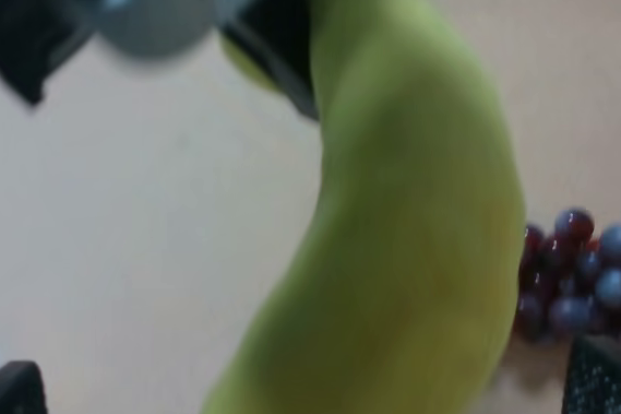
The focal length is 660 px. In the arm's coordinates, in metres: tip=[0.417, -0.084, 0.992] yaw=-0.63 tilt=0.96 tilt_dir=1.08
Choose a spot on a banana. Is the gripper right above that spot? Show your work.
Banana: pixel (414, 255)
Going straight down, the gripper lands at: (299, 400)
Offset right in the picture ≈ 0.026 m
Offset up in the picture ≈ 0.027 m
Picture right, in the arm's axes = (cos(yaw), sin(yaw)) = (cos(-0.63), sin(-0.63)) = (0.808, -0.589)
Picture up, in the arm's axes = (-sin(yaw), cos(yaw)) = (0.589, 0.808)
Move = offset right × picture right + offset up × picture up = 0.026 × (0.808, -0.589) + 0.027 × (0.589, 0.808) = (0.037, 0.007) m
New position = tip + move = (0.417, -0.084) + (0.037, 0.007) = (0.454, -0.077) m
Length of the move = √(0.037² + 0.007²) = 0.038 m
Lined up (within 0.02 m)? 0.038 ≥ 0.02, so no
